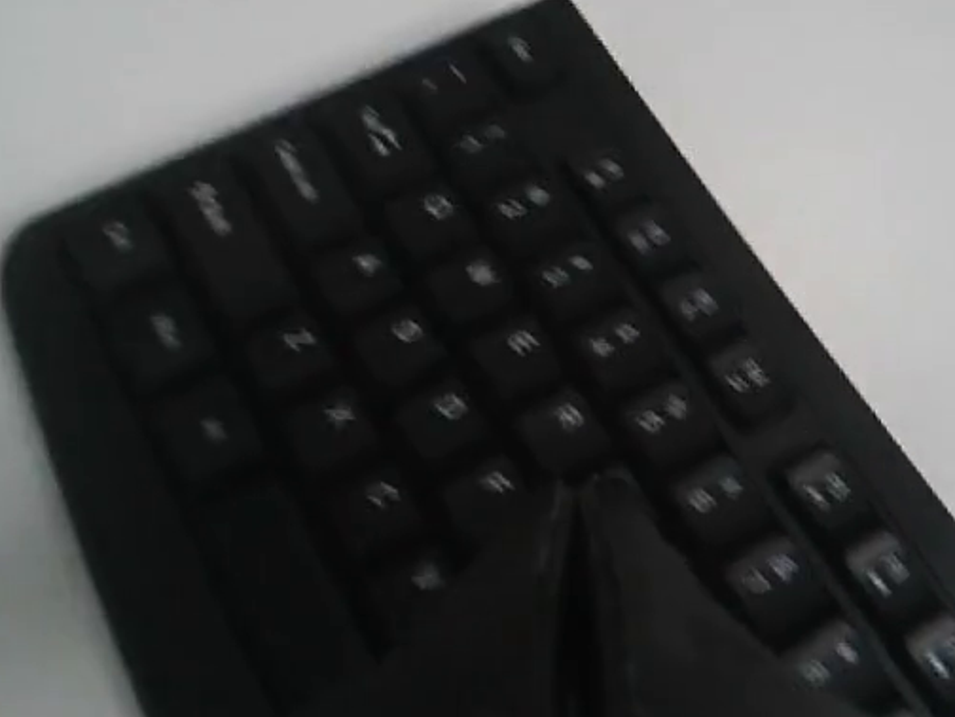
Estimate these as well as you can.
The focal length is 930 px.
[INFO] fingertip distance (the keyboard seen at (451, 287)) (centimetres): 8.8
